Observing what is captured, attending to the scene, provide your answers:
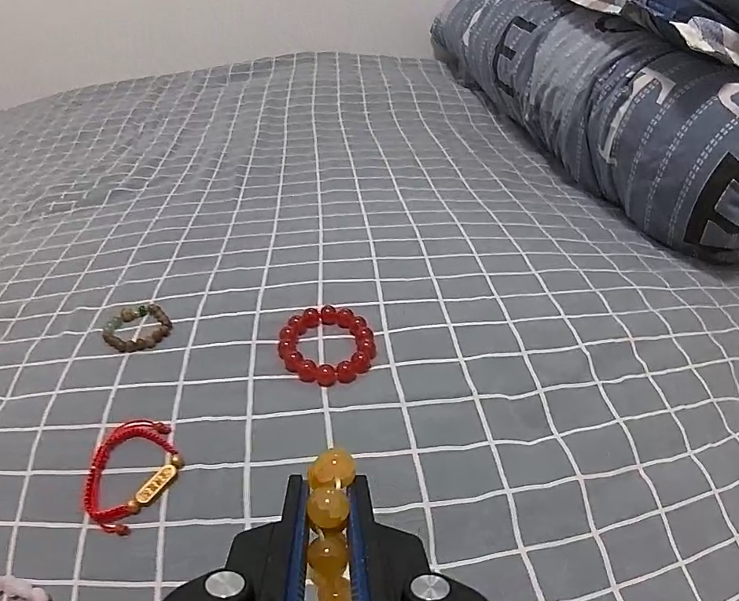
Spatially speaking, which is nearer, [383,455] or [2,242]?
[383,455]

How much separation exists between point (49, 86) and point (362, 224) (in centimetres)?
106.6

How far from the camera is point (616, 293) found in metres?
0.408

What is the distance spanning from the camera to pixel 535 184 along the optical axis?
0.659 meters

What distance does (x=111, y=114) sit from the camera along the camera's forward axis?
34.91 inches

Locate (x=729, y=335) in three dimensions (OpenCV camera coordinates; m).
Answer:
(0.338, 0.018, 0.362)

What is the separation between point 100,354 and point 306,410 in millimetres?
175

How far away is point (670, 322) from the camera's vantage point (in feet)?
1.220

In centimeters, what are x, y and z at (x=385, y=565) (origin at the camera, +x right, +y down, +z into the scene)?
(0.3, 4.6, 7.5)

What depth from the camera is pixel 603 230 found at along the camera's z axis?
0.547 meters

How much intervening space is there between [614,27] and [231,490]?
73.9 centimetres

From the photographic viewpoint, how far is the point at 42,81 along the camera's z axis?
968mm

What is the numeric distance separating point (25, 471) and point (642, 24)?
78.8cm

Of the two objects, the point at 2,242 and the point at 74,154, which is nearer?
the point at 2,242

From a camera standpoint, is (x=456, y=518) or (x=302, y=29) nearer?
(x=456, y=518)

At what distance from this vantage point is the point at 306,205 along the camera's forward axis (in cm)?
56.3

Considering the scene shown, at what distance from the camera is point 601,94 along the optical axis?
1.787 ft

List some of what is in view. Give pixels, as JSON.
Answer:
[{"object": "amber bead bracelet", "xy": [329, 514]}, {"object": "red bead bracelet", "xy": [327, 344]}]
